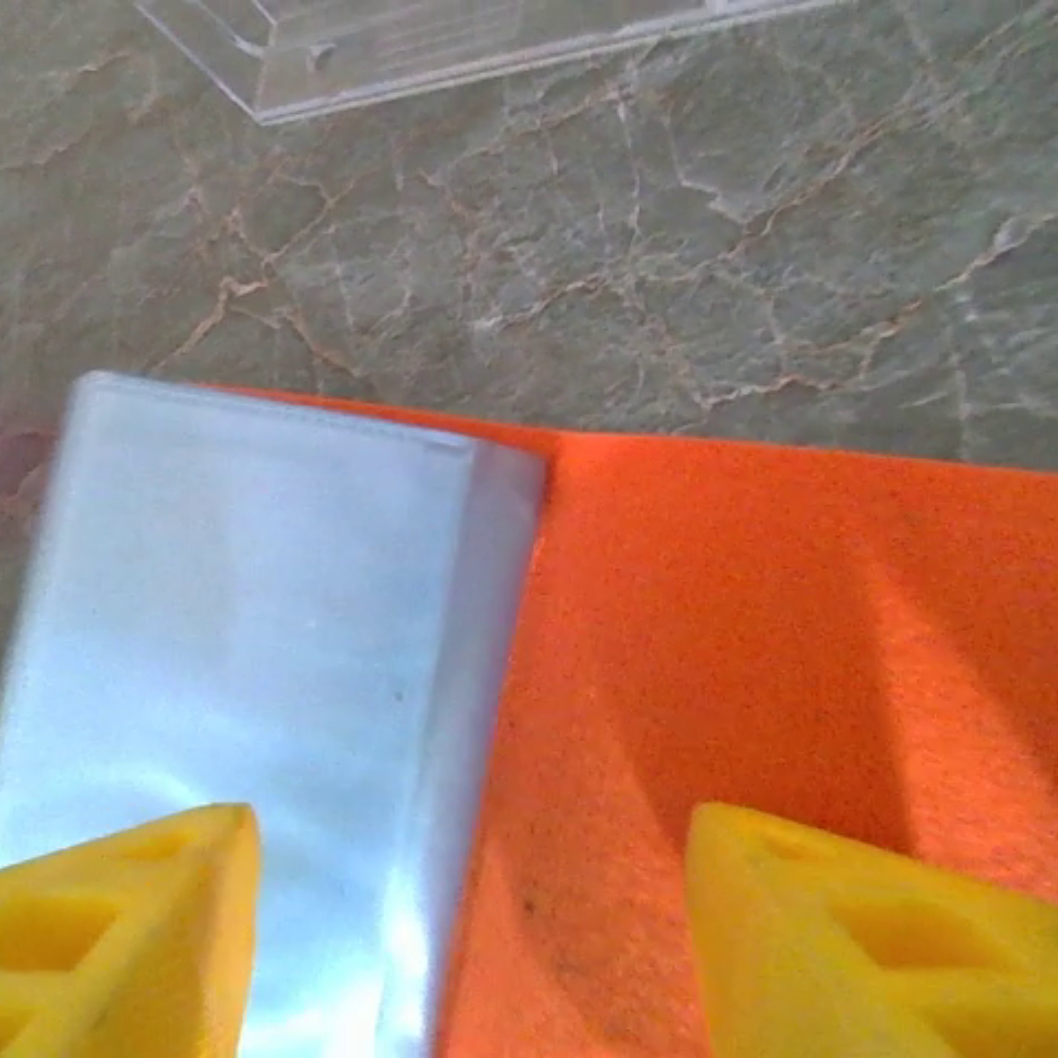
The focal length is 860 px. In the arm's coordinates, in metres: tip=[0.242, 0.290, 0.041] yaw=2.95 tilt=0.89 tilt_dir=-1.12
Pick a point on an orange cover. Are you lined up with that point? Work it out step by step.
Orange cover: at (816, 662)
Where the gripper would land if lowered vertically: (561, 827)
Offset right in the picture: about 0.032 m
Offset up in the picture: about 0.019 m
Picture right, in the arm's axes = (cos(yaw), sin(yaw)) = (cos(2.95), sin(2.95)) = (-0.982, 0.190)
Picture up, in the arm's axes = (-sin(yaw), cos(yaw)) = (-0.190, -0.982)
Move = offset right * picture right + offset up * picture up = 0.032 * (-0.982, 0.190) + 0.019 * (-0.190, -0.982) = (-0.035, -0.013) m
Goal = tip + move = (0.242, 0.290) + (-0.035, -0.013) = (0.207, 0.277) m
Distance to move = sqrt((-0.035)^2 + (-0.013)^2) = 0.037 m
Lined up (within 0.02 m)? 0.037 >= 0.02, so no
